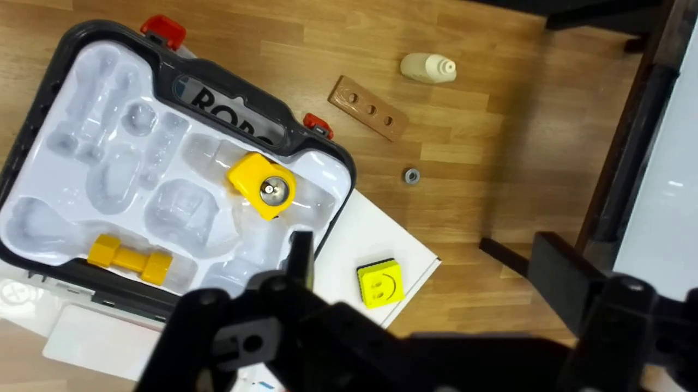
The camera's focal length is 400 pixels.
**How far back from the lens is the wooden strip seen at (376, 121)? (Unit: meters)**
About 0.567m.

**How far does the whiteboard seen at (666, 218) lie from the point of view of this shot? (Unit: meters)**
About 0.449m.

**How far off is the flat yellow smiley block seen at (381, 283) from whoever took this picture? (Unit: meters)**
About 0.485m.

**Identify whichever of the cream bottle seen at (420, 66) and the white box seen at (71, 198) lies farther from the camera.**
The cream bottle.

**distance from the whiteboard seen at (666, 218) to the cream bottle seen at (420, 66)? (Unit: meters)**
About 0.330m.

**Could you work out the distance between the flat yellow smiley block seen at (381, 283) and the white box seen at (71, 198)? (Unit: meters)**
About 0.330m.

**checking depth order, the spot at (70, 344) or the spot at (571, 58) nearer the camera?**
The spot at (70, 344).

